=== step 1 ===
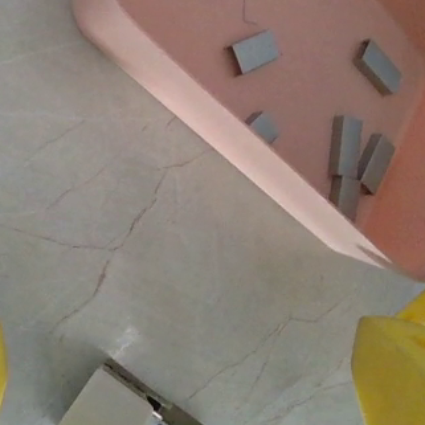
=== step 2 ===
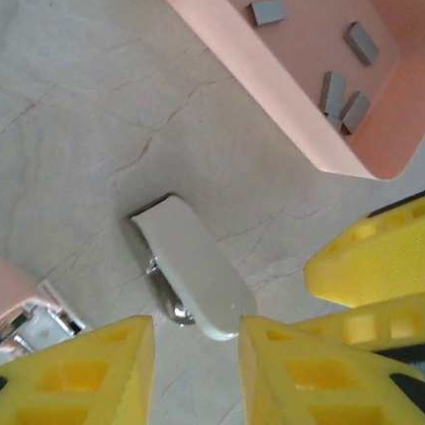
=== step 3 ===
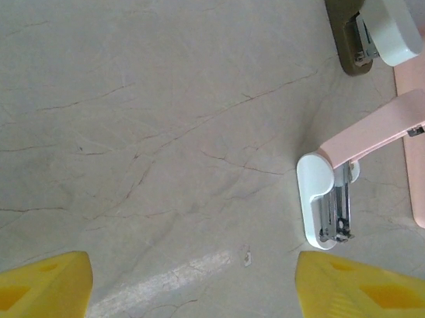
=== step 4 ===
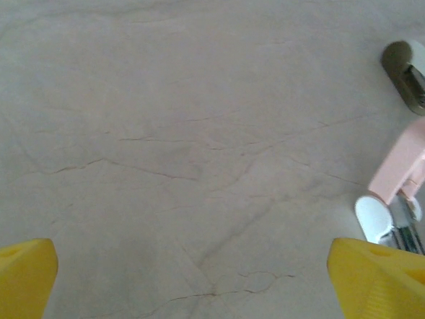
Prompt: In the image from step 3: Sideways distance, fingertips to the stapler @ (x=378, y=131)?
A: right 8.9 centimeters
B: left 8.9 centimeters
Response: A

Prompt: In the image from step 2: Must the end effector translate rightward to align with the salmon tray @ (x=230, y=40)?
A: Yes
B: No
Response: A

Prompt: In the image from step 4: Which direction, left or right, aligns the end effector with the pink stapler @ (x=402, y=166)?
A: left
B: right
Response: B

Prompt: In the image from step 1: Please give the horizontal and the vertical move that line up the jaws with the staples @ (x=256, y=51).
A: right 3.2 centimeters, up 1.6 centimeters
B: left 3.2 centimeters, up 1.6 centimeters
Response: A

